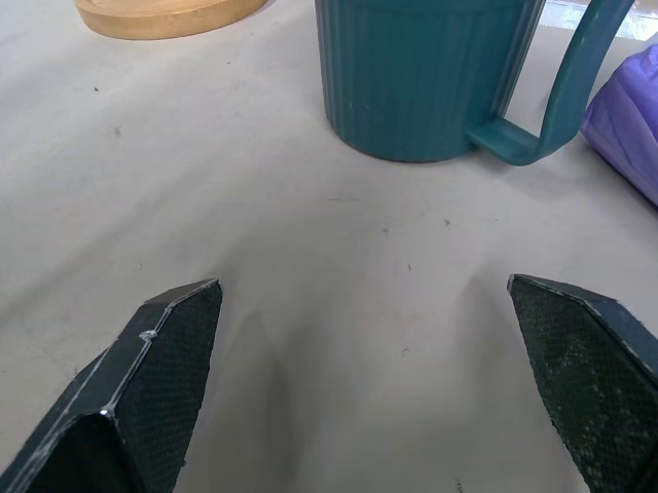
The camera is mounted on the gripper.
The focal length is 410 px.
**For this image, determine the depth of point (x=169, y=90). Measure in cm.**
18.9 cm

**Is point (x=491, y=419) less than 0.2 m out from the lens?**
yep

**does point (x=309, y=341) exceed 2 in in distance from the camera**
yep

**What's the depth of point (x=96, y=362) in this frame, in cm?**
6.5 cm

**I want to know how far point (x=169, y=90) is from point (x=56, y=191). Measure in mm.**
71 mm

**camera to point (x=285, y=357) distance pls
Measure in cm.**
10.5 cm

